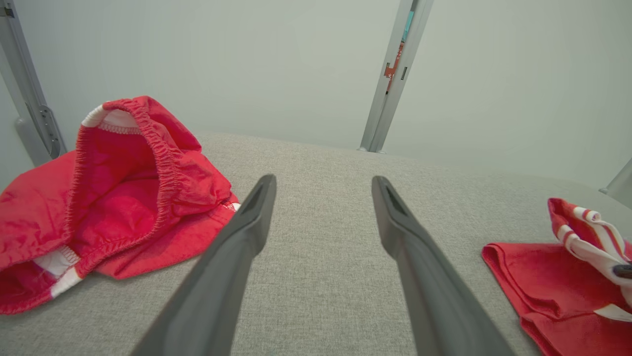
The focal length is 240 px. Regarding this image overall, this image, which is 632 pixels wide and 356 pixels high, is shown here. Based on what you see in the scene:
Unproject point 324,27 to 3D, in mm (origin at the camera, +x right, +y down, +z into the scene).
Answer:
(21, -368, 615)

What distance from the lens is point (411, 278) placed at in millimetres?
67

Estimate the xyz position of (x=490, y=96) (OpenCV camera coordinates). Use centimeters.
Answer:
(52.3, -22.4, 71.4)

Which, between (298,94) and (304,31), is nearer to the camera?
(304,31)

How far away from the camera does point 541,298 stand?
0.697ft

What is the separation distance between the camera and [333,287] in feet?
0.693

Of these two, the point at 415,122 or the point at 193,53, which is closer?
the point at 193,53

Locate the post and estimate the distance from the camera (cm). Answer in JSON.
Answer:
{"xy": [399, 75], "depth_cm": 68.1}

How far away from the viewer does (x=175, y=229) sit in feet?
0.722

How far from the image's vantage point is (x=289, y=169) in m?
0.356

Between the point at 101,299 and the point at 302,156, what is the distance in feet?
0.957

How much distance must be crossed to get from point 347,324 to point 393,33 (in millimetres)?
672

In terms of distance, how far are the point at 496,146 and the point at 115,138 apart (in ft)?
3.242

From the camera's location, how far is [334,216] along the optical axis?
0.285 metres

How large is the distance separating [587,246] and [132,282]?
39.1 cm

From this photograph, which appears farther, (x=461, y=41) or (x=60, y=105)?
(x=60, y=105)

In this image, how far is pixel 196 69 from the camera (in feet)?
2.171

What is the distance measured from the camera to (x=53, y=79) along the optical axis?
0.658 metres
